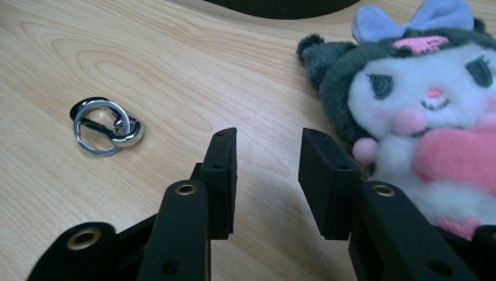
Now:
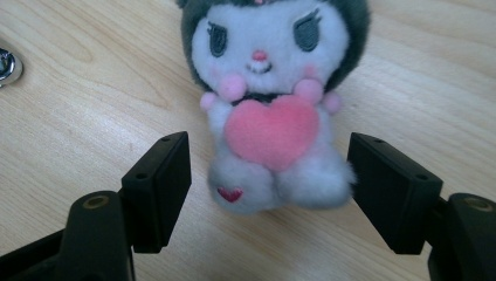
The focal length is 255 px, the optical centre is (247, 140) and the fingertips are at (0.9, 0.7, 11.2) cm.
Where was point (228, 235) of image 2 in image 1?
out of view
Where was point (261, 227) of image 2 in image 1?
out of view
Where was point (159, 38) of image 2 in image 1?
[277, 112]
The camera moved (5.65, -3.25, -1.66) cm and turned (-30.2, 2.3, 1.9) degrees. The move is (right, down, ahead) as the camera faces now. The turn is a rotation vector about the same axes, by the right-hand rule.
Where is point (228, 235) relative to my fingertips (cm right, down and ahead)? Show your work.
In image 1: out of view, so can't triangulate
Depth by eye ≈ 13.4 cm
Right of the camera = (x - centre x) · depth / focal length = (228 - 247) · 13.4 / 255 = -1.0 cm
Down from the camera = (y - centre y) · depth / focal length = (235 - 140) · 13.4 / 255 = 5.0 cm
From the fingertips = (right, down, depth) - fingertips = (-1.0, 5.0, 13.4) - (0.9, 0.7, 11.2) = (-1.9, 4.3, 2.2) cm
Would closing now pinch that exact spot? no
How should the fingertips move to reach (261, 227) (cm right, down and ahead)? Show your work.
In image 1: out of view, so can't triangulate
Depth by eye ≈ 13.3 cm
Right of the camera = (x - centre x) · depth / focal length = (261 - 247) · 13.3 / 255 = 0.7 cm
Down from the camera = (y - centre y) · depth / focal length = (227 - 140) · 13.3 / 255 = 4.5 cm
From the fingertips = (right, down, depth) - fingertips = (0.7, 4.5, 13.3) - (0.9, 0.7, 11.2) = (-0.2, 3.8, 2.1) cm
Would closing now pinch that exact spot? no
